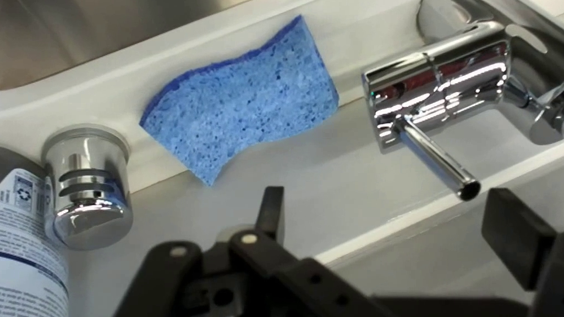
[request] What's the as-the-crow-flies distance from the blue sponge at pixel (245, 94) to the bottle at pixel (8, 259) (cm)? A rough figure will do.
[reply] ~14 cm
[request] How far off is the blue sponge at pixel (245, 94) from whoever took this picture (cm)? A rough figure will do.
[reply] ~24 cm
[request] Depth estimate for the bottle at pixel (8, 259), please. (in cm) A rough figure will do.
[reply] ~19 cm
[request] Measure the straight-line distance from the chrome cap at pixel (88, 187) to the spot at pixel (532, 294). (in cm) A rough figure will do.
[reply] ~24 cm
